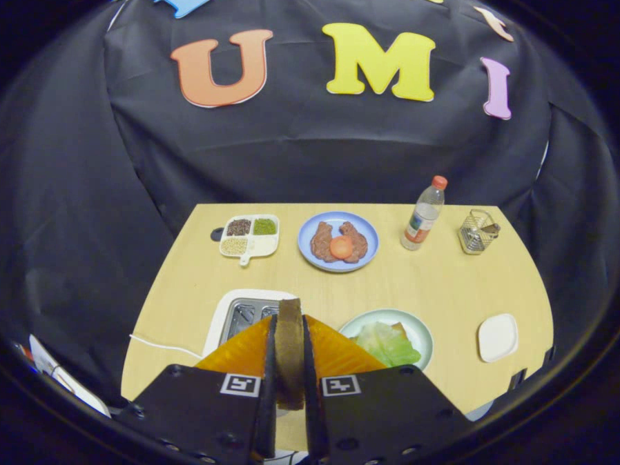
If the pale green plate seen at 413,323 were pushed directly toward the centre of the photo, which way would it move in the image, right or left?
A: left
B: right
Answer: A: left
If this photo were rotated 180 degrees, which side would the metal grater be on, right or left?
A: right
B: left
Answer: B: left
